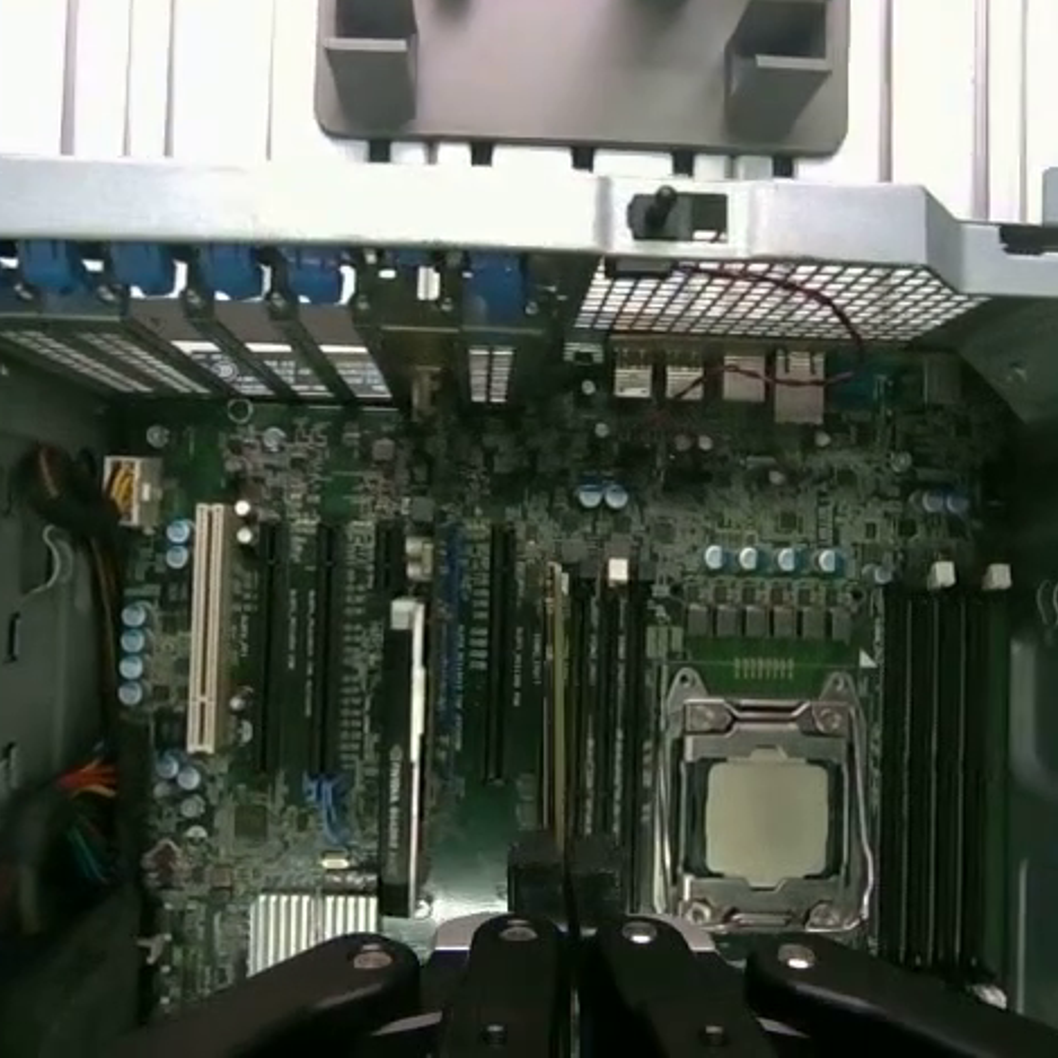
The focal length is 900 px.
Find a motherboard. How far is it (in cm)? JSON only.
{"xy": [425, 641], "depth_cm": 25.2}
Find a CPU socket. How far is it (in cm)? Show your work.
Position in the image: (765, 849)
Endpoints: (762, 929), (767, 701)
Apparent size = √((767 − 762)² + (929 − 701)²) = 228 px
True size ≈ 8.1 cm
Distance from the camera = focal length × true size ÷ apparent size = 900 × 8.1 ÷ 228 = 32.0 cm
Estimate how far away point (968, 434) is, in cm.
33.0
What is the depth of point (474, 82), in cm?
34.4
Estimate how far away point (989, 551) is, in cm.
32.7
